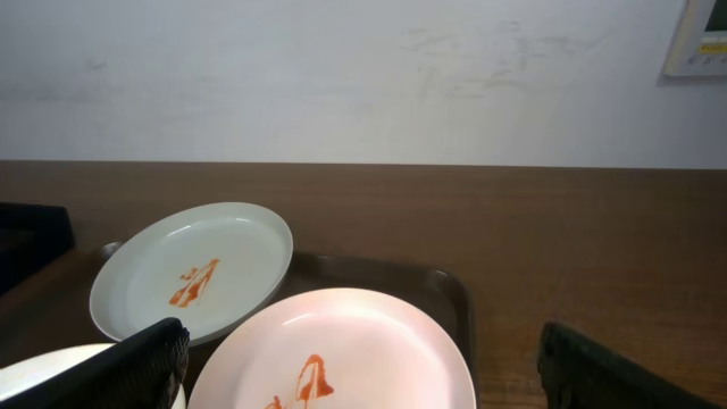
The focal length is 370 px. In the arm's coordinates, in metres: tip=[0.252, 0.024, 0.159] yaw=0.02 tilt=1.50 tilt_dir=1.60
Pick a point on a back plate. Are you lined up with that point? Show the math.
Back plate: pixel (194, 283)
Where the gripper would land, going straight down: below the picture
Error right in the picture ~ -0.173 m
Error up in the picture ~ 0.211 m
Picture right, in the arm's axes = (cos(yaw), sin(yaw)) = (cos(0.02), sin(0.02)) = (1.000, 0.020)
Picture up, in the arm's axes = (-sin(yaw), cos(yaw)) = (-0.020, 1.000)
Move = error right * picture right + error up * picture up = -0.173 * (1.000, 0.020) + 0.211 * (-0.020, 1.000) = (-0.177, 0.208) m
Target = tip + move = (0.252, 0.024) + (-0.177, 0.208) = (0.075, 0.232) m
Distance to move = sqrt((-0.177)**2 + 0.208**2) = 0.273 m
Lined up (within 0.02 m)? 0.273 >= 0.02, so no
